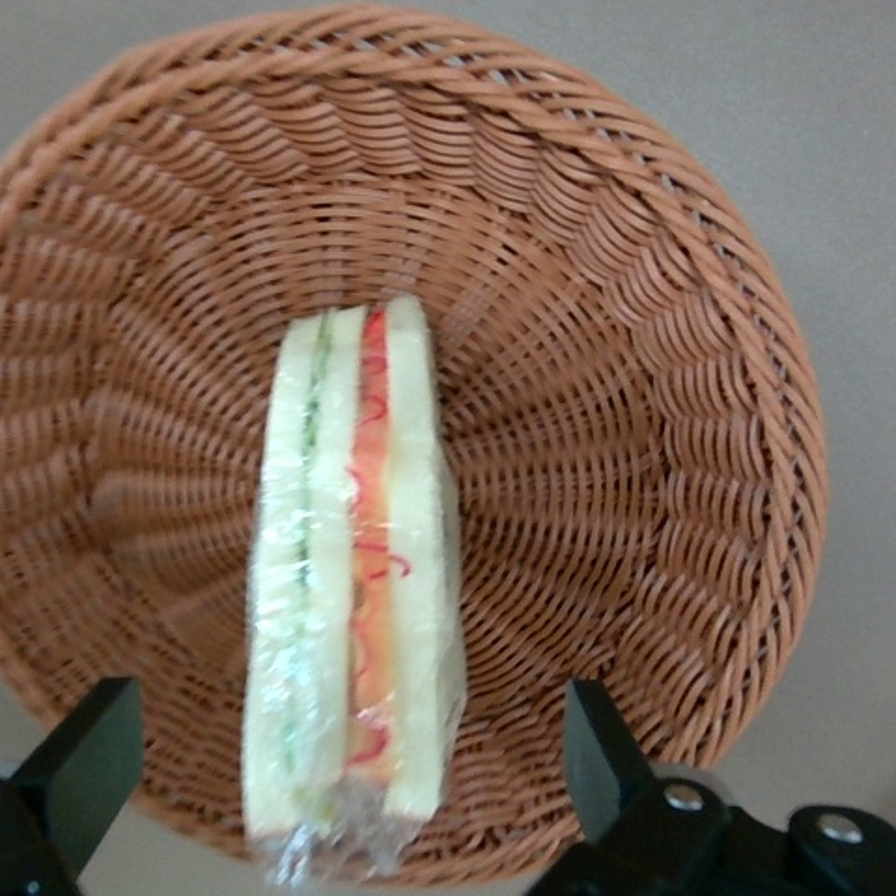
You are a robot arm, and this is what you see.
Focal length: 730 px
**Turned upside down by a half turn, would the image show the basket at (615,318) in its left half?
a) yes
b) no**
a

**Scanning the photo from its left edge to its right, does the centre come after or before the basket at (615,318)?
a) after
b) before**
b

